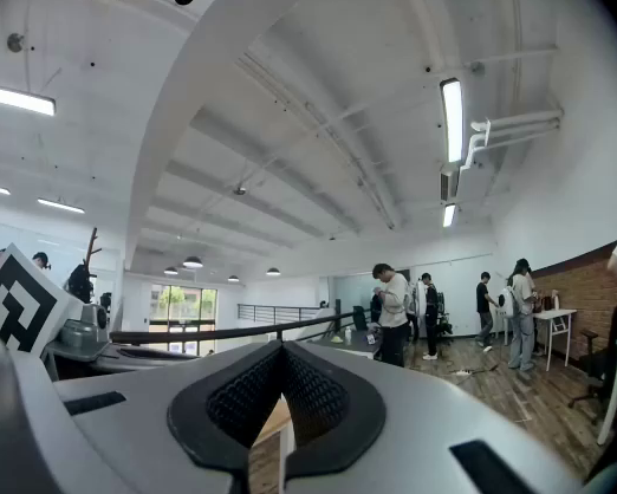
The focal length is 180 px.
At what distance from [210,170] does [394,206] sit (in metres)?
4.338

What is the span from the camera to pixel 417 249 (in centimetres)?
499.3

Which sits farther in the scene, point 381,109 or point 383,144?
point 383,144

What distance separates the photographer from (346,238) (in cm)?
635.4

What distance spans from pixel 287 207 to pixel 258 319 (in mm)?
4117

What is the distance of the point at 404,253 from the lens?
521.0cm

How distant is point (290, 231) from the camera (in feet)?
19.143

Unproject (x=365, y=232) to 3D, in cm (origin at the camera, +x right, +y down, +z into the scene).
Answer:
(198.7, -51.1, 609.0)

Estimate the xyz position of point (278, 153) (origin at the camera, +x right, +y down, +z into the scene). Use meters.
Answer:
(-0.420, -1.402, 2.441)

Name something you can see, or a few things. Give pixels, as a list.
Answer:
- brick wall (584, 287)

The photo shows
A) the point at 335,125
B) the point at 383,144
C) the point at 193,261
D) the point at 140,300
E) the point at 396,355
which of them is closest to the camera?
the point at 396,355

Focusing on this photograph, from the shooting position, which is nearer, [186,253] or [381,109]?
[381,109]

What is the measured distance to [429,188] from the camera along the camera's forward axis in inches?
138.17

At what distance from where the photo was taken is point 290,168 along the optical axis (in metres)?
3.186

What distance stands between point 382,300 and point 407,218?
3897mm

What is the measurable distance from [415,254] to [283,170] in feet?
14.503

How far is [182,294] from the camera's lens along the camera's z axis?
5.340 m

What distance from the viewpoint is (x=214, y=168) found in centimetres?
287.1
